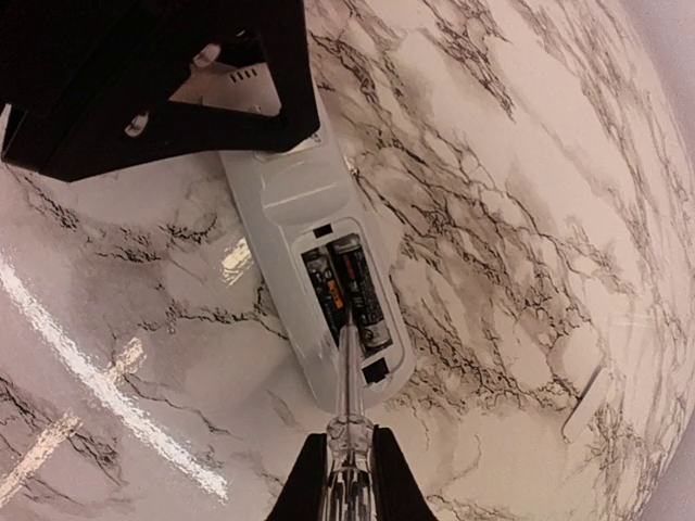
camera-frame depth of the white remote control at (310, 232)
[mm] approx. 128 mm
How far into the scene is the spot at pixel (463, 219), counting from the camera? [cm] approx. 17.6 cm
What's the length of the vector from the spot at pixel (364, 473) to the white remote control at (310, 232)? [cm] approx. 7.9 cm
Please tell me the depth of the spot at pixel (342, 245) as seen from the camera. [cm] approx. 13.2 cm
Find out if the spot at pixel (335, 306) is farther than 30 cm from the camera no
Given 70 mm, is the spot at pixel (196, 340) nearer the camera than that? no
